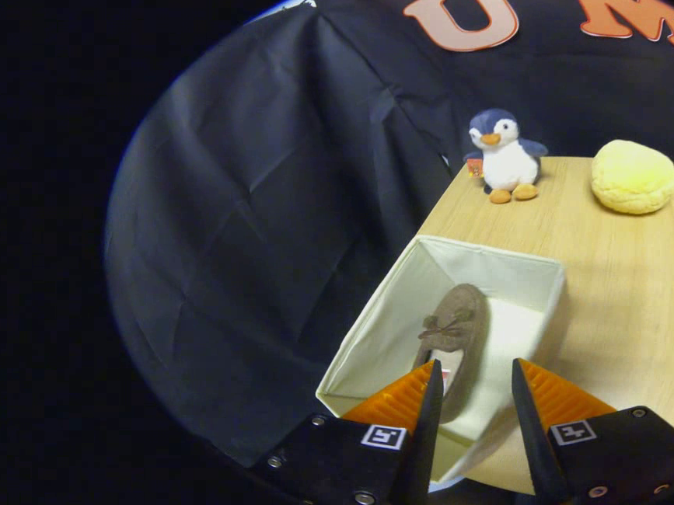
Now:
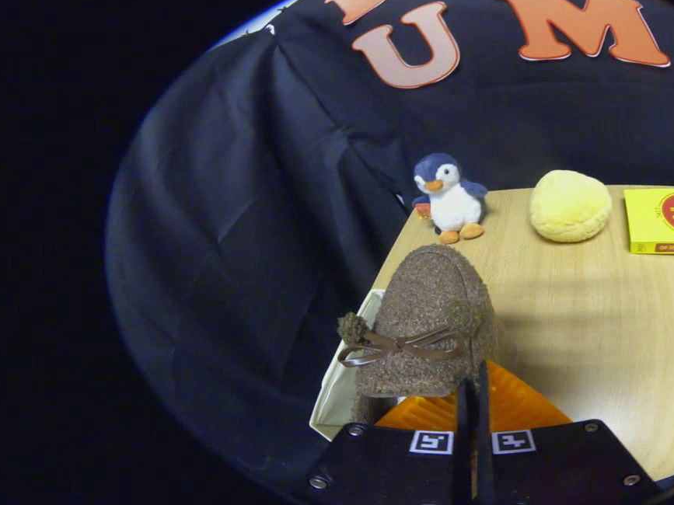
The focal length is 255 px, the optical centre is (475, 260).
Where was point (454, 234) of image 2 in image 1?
[506, 193]
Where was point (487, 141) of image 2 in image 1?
[545, 105]
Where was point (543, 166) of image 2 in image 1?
[599, 140]
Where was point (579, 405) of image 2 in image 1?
[626, 393]
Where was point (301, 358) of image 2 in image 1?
[322, 319]
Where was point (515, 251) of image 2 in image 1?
[572, 217]
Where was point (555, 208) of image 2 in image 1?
[620, 175]
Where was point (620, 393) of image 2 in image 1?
[670, 378]
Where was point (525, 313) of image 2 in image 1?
[580, 283]
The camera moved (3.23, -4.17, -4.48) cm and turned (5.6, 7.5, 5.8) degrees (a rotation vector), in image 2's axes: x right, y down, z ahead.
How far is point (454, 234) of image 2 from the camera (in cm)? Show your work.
Match in image 1: (506, 193)
Lens distortion: too large to triangulate
Estimated depth ≈ 59.5 cm
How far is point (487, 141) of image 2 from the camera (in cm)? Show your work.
Match in image 1: (545, 105)
Lens distortion: too large to triangulate
Estimated depth ≈ 64.9 cm
